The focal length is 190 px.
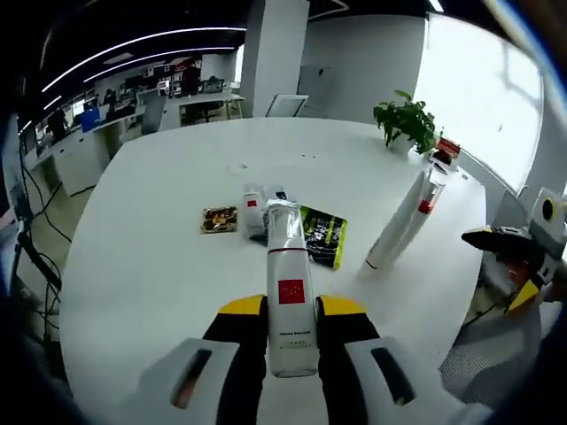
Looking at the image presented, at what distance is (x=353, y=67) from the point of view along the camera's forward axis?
85.04 inches

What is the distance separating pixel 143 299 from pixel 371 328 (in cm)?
27.1

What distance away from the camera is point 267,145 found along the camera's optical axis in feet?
2.06

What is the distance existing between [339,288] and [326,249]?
0.07 meters

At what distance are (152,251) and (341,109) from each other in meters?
3.20

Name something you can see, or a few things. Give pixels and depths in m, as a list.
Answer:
- small brown packet (218, 218): 0.324 m
- potted plant (407, 122): 0.694 m
- red label (290, 297): 0.098 m
- dark green packet (323, 235): 0.318 m

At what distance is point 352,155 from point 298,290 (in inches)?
26.27

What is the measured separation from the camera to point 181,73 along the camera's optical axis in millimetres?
3147

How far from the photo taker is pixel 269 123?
2.946 ft

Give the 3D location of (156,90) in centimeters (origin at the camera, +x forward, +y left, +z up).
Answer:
(202.4, 217.3, 200.6)

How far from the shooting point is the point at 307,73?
2902 mm

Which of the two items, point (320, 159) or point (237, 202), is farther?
point (320, 159)

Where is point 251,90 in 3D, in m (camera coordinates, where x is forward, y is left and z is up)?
(2.327, 0.541, 1.801)

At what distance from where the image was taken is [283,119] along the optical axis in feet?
3.37

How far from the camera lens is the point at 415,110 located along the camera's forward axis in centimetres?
67.5

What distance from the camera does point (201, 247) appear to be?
27.0cm

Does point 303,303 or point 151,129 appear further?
point 151,129

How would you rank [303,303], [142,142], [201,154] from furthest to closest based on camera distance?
[142,142] > [201,154] > [303,303]
